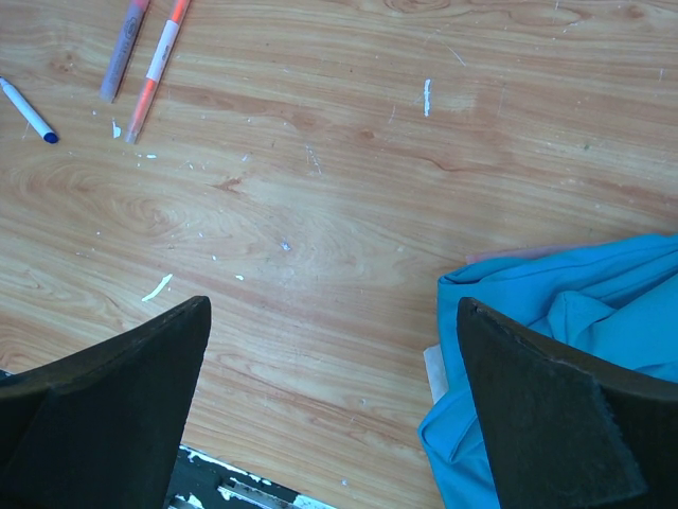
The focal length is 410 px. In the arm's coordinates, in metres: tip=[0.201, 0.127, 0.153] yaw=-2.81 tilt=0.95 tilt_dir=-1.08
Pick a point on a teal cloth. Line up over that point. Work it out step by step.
Teal cloth: at (589, 297)
Spot straight below the gripper: (369, 293)
Error right in the picture ≈ 0.126 m
Error up in the picture ≈ 0.000 m
Picture right, in the arm's axes = (cos(yaw), sin(yaw)) = (cos(-2.81), sin(-2.81)) = (-0.946, -0.326)
Picture up, in the arm's axes = (-sin(yaw), cos(yaw)) = (0.326, -0.946)
Move = error right · picture right + error up · picture up = 0.126 · (-0.946, -0.326) + 0.000 · (0.326, -0.946) = (-0.119, -0.041) m
New position = tip + move = (0.201, 0.127) + (-0.119, -0.041) = (0.082, 0.086) m
Distance to move = √((-0.119)² + (-0.041)²) = 0.126 m
Lined up before moving (within 0.02 m)? 0.126 ≥ 0.02, so no
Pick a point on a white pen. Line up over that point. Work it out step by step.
White pen: at (17, 100)
Spot straight below the gripper: (369, 293)
Error right in the picture ≈ -0.310 m
Error up in the picture ≈ 0.164 m
Picture right, in the arm's axes = (cos(yaw), sin(yaw)) = (cos(-2.81), sin(-2.81)) = (-0.946, -0.326)
Picture up, in the arm's axes = (-sin(yaw), cos(yaw)) = (0.326, -0.946)
Move = error right · picture right + error up · picture up = -0.310 · (-0.946, -0.326) + 0.164 · (0.326, -0.946) = (0.347, -0.054) m
New position = tip + move = (0.201, 0.127) + (0.347, -0.054) = (0.548, 0.073) m
Distance to move = √(0.347² + (-0.054)²) = 0.351 m
Lined up before moving (within 0.02 m)? 0.351 ≥ 0.02, so no
